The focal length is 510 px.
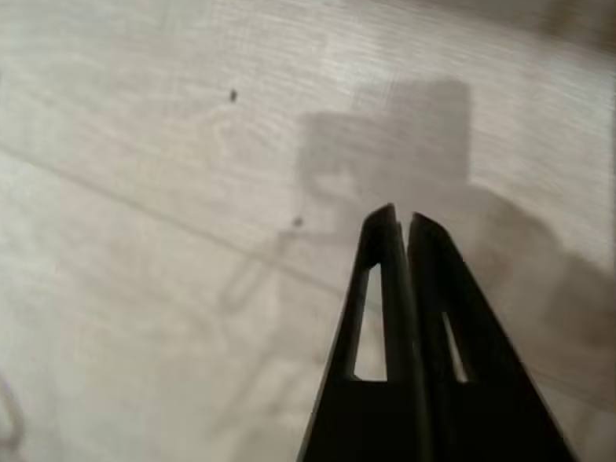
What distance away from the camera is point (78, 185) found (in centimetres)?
28.3

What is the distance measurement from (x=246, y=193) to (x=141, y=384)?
0.470 feet

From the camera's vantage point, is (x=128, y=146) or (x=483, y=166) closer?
(x=483, y=166)

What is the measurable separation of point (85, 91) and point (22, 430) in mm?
250

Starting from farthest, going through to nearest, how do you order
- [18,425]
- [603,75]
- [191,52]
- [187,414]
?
[18,425]
[187,414]
[191,52]
[603,75]

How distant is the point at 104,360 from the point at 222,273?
112mm

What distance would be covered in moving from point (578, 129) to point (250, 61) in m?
0.133

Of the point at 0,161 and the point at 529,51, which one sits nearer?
the point at 529,51

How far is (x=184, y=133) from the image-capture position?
0.243 metres

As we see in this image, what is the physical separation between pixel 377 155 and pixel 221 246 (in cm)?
9.3

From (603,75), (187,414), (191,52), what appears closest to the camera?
(603,75)

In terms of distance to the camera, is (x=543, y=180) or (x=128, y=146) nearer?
(x=543, y=180)

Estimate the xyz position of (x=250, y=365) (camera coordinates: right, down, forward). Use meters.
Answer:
(-0.029, 0.069, 0.263)

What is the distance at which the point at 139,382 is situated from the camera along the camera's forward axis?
30.4 centimetres

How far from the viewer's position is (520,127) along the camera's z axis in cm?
17.5

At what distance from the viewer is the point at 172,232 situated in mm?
262

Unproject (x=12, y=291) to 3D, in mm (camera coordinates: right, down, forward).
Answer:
(-182, 38, 332)

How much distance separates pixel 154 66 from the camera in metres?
0.240

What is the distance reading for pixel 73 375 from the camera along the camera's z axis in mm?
329

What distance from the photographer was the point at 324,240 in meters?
0.225

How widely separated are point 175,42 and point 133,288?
131mm

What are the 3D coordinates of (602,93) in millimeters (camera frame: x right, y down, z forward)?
(98, -46, 160)

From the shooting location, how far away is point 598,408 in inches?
7.40
